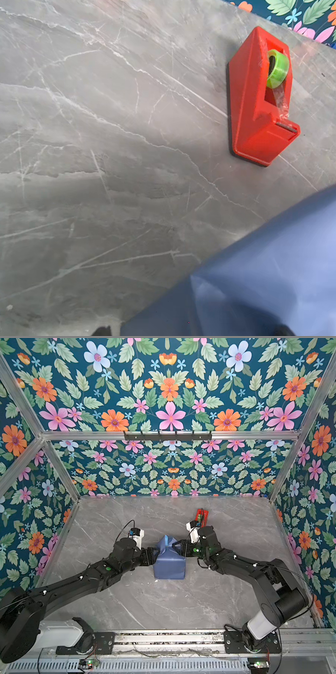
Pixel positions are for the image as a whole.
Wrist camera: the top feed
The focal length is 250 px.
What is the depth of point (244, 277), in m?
0.089
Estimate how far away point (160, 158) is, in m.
0.265
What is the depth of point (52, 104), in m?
0.228
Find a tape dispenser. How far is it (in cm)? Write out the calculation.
Position in the image: (253, 126)
Opposite edges: (228, 97), (290, 95)
Span in the image = sqrt((290 - 228)^2 + (97 - 95)^2) = 62 px
Physical span: about 7.9 cm
Distance from the camera = focal length * physical span / span in the image = 250 * 7.9 / 62 = 31.9 cm
